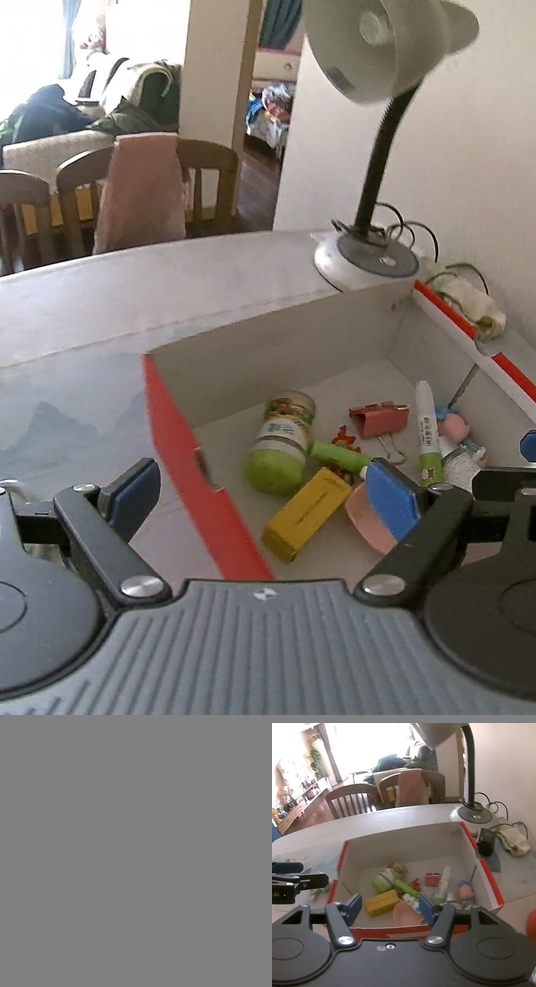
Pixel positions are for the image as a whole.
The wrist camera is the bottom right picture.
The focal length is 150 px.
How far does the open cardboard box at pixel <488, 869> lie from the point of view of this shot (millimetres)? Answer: Around 221 mm.
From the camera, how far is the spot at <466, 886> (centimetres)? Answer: Around 28.8 cm.
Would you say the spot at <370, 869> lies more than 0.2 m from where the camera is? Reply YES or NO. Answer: YES.
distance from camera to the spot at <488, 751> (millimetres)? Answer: Around 524 mm.
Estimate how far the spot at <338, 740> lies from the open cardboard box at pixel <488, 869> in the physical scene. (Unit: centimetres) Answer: Around 512.3 cm.
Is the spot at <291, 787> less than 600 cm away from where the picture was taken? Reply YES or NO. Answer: YES.
